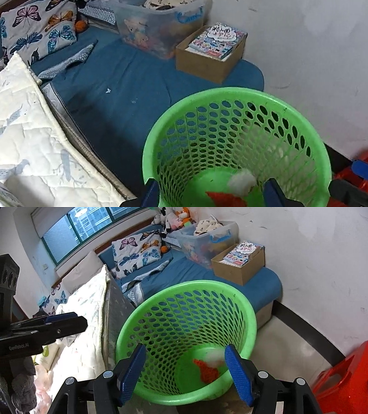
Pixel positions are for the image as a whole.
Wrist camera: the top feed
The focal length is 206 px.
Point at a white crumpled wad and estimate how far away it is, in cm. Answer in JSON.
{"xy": [242, 182], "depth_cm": 46.8}
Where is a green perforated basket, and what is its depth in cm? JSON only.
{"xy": [234, 94], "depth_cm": 35.2}
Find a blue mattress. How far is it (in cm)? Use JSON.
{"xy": [131, 83], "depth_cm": 74.5}
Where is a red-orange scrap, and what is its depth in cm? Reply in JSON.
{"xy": [231, 203], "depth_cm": 43.9}
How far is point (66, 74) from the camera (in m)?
0.769
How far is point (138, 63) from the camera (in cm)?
82.6
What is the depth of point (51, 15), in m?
0.882
